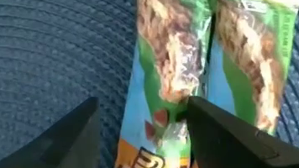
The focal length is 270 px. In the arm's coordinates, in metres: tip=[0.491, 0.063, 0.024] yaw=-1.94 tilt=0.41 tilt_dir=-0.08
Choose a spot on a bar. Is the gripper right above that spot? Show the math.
Bar: pixel (168, 77)
Going straight down, the gripper lands at: (144, 105)
Offset right in the picture ≈ 0.009 m
Offset up in the picture ≈ 0.012 m
Picture right, in the arm's axes = (cos(yaw), sin(yaw)) = (cos(-1.94), sin(-1.94)) = (-0.361, -0.933)
Picture up, in the arm's axes = (-sin(yaw), cos(yaw)) = (0.933, -0.361)
Move = offset right × picture right + offset up × picture up = 0.009 × (-0.361, -0.933) + 0.012 × (0.933, -0.361) = (0.008, -0.013) m
New position = tip + move = (0.491, 0.063) + (0.008, -0.013) = (0.499, 0.050) m
Length of the move = √(0.008² + (-0.013)²) = 0.015 m
Lined up (within 0.02 m)? 0.015 < 0.02, so yes
